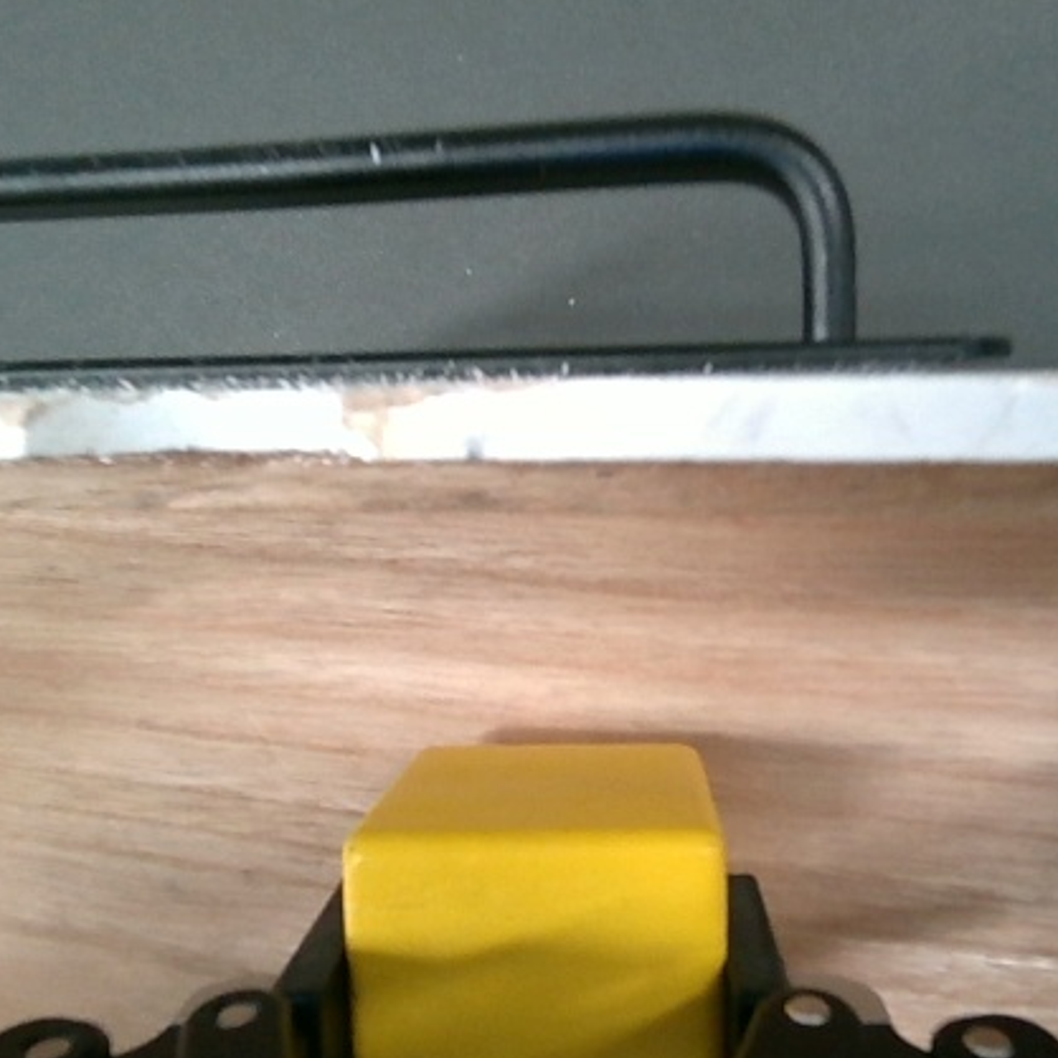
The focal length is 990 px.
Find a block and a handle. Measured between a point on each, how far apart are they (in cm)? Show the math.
Block: at (531, 962), depth ≈ 12.1 cm
Handle: at (320, 196), depth ≈ 14.5 cm
Gap in the image plane ≈ 11.0 cm
Depth gap = 14.5 - 12.1 = 2.4 cm
Total distance = sqrt(gap in the image plane^2 + depth gap^2) = sqrt(11.0^2 + 2.4^2) = 11.3 cm
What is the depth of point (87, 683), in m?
0.20
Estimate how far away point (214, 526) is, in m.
0.19
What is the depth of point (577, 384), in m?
0.10
